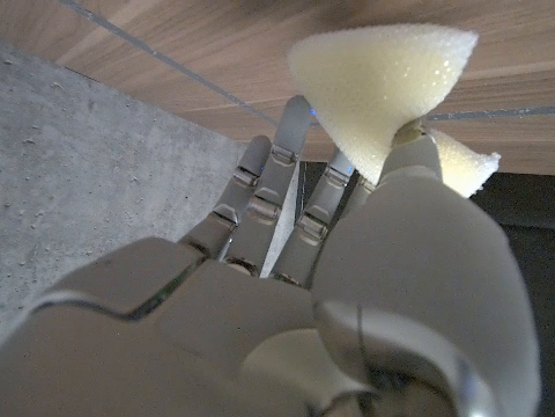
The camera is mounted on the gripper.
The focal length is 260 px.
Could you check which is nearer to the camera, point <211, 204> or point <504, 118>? Point <504, 118>.
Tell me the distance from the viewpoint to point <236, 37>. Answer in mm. Approx. 243 mm.
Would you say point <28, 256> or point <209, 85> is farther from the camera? Point <28, 256>.
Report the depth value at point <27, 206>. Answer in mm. Approx. 417 mm.
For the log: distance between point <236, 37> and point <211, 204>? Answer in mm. Approx. 450 mm.
